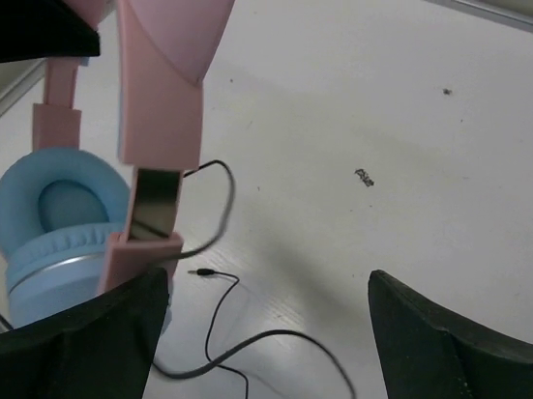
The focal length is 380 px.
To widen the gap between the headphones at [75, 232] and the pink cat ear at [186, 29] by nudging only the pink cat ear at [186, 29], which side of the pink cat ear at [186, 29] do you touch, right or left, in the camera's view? left
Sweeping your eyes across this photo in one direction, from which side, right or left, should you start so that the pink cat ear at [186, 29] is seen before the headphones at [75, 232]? right
